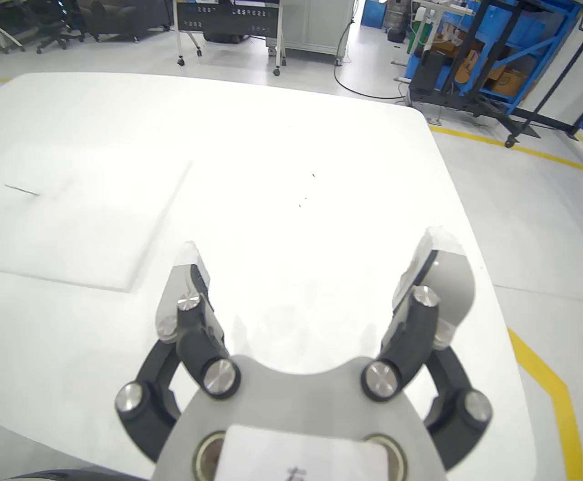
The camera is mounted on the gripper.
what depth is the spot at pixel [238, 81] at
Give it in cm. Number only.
216.5
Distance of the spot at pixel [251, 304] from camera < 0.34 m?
Yes.
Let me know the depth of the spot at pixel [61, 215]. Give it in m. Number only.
0.247
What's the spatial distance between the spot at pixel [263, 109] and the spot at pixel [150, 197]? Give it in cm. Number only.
27.2
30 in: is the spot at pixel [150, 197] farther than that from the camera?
No.
